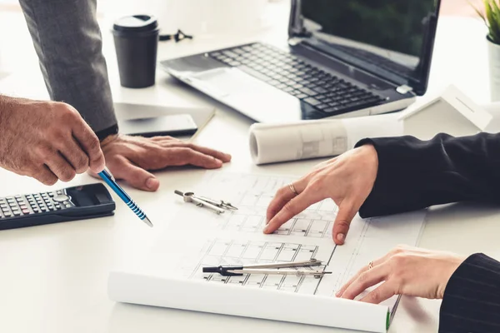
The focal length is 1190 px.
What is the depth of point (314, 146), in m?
1.704
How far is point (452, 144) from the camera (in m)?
1.609
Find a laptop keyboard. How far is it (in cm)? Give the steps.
Location: (298, 78)
Edges: (208, 53), (373, 105)
Span in pixels = sqrt((373 - 208)**2 + (105 - 53)**2) = 173 px
True span ~ 28.0 cm
Distance from the camera = focal length * true span / span in pixels = 1190 * 28.0 / 173 = 192.6 cm
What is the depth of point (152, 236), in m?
1.524
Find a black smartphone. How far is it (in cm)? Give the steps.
Location: (159, 126)
Edges: (118, 126), (196, 125)
Span in pixels = sqrt((196 - 118)**2 + (126 - 125)**2) = 78 px
True span ~ 11.8 cm
Distance from the camera = focal length * true span / span in pixels = 1190 * 11.8 / 78 = 180.0 cm
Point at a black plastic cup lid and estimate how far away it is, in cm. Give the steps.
Location: (136, 23)
Edges: (112, 26), (157, 22)
Span in pixels = sqrt((157 - 112)**2 + (26 - 22)**2) = 45 px
True span ~ 7.4 cm
Distance from the camera = focal length * true span / span in pixels = 1190 * 7.4 / 45 = 195.7 cm
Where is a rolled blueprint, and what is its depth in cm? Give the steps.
Location: (317, 136)
Edges: (251, 146), (401, 123)
Span in pixels = sqrt((401 - 251)**2 + (146 - 123)**2) = 152 px
True span ~ 21.8 cm
Distance from the camera = focal length * true span / span in pixels = 1190 * 21.8 / 152 = 170.7 cm
